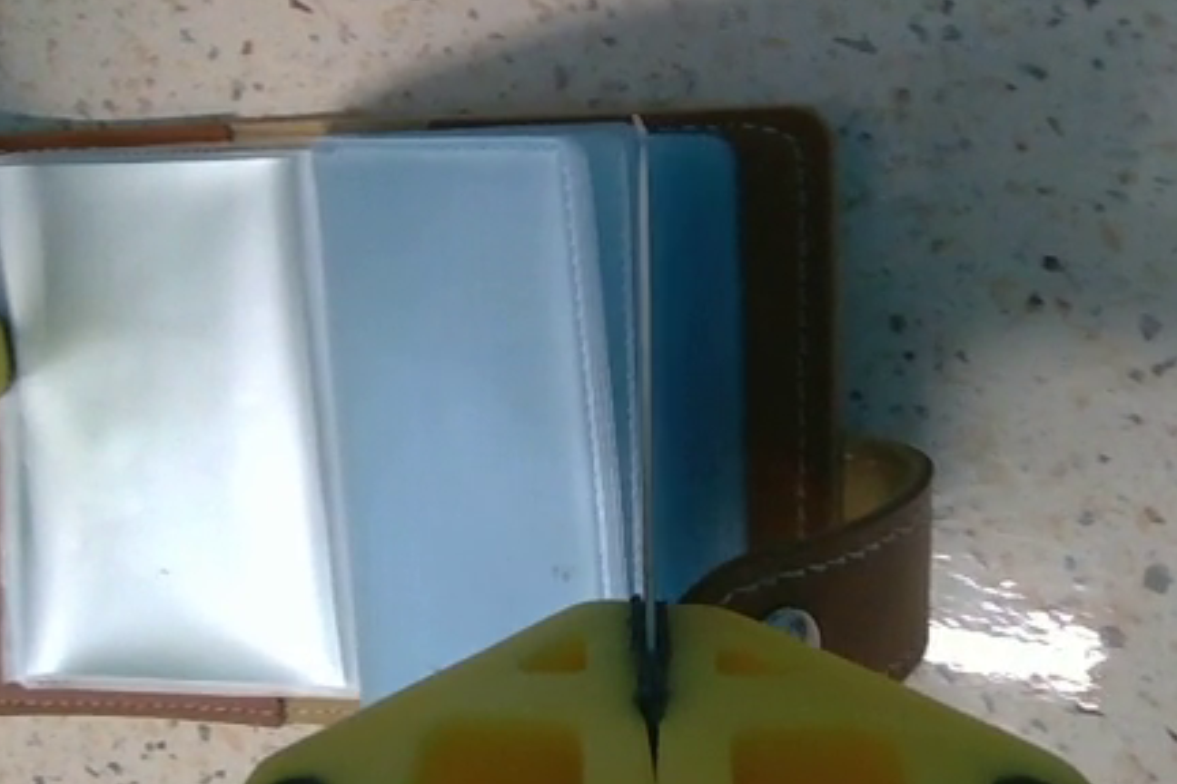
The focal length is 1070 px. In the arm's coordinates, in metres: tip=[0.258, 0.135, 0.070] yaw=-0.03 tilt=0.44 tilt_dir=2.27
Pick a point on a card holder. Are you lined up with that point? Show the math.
Card holder: pixel (840, 488)
Spot straight below the gripper: (773, 471)
Gap right in the picture: about 0.008 m
Gap up in the picture: about -0.004 m
Picture right, in the arm's axes = (cos(yaw), sin(yaw)) = (cos(-0.03), sin(-0.03)) = (1.000, -0.030)
Picture up, in the arm's axes = (-sin(yaw), cos(yaw)) = (0.030, 1.000)
Move = gap right * picture right + gap up * picture up = 0.008 * (1.000, -0.030) + (-0.004) * (0.030, 1.000) = (0.008, -0.004) m
Goal = tip + move = (0.258, 0.135) + (0.008, -0.004) = (0.266, 0.131) m
Length of the move = sqrt(0.008^2 + (-0.004)^2) = 0.009 m
Lined up (within 0.02 m)? 0.009 < 0.02, so yes
